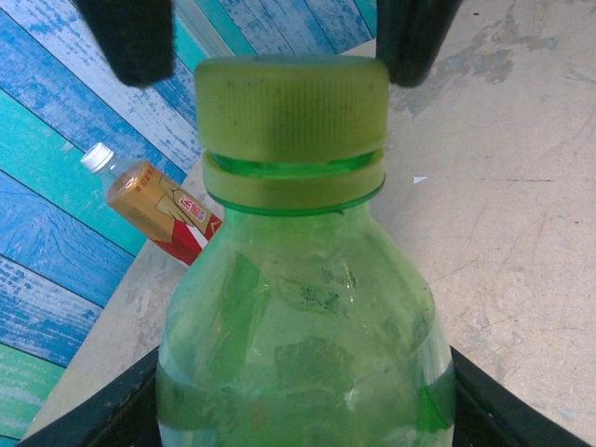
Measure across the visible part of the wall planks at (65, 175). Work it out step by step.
Physical span ~ 8.8 cm
Edges: (47, 199), (82, 154)
Apparent span = sqrt((82 - 47)**2 + (199 - 154)**2) = 57 px
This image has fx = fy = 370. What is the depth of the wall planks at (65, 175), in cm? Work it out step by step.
Distance from the camera = focal length * physical span / apparent span = 370 * 8.8 / 57 = 57.1 cm
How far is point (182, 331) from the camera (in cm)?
6.5
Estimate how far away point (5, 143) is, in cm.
50.2
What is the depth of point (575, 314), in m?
0.211
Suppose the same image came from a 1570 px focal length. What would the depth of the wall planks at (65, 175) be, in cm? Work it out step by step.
Distance from the camera = focal length * physical span / apparent span = 1570 * 8.8 / 57 = 242.4 cm
